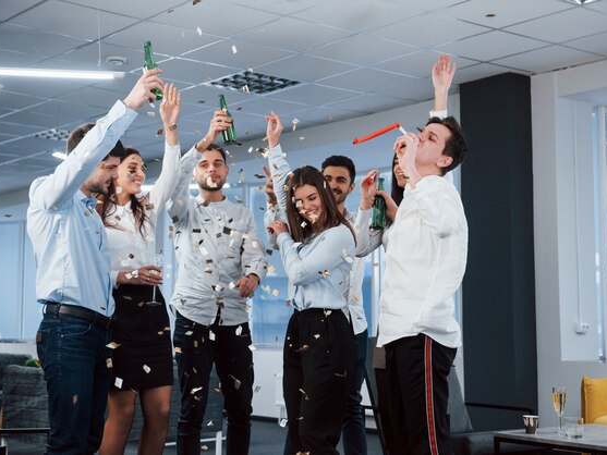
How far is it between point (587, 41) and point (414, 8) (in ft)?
5.25

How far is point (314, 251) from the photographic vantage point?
3607mm

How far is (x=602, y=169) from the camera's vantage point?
25.7 feet

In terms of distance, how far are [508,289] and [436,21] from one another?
243cm

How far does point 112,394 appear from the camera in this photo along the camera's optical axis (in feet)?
11.4

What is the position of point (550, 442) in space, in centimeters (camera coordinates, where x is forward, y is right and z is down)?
(425, 117, 101)

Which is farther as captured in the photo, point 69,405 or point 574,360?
point 574,360

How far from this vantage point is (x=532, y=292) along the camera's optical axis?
7.65m

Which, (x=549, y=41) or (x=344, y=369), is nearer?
(x=344, y=369)

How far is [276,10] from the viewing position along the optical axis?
6102mm

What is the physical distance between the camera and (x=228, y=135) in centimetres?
398

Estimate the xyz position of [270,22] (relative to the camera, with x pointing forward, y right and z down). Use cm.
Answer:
(636, -23, -145)

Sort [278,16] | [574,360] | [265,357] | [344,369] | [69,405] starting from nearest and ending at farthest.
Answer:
[69,405]
[344,369]
[278,16]
[574,360]
[265,357]

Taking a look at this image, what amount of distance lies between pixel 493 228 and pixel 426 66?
1.49 metres

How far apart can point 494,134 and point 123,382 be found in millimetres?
5080

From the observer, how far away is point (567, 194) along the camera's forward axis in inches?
299

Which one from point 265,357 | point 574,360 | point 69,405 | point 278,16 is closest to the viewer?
point 69,405

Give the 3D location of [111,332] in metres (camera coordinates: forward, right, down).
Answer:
(3.46, -0.74, 0.40)

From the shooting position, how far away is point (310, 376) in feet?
11.4

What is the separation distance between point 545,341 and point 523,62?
2327 mm

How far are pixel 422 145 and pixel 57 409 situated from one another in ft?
4.92

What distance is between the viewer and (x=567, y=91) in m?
7.51

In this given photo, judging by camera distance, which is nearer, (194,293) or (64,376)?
(64,376)
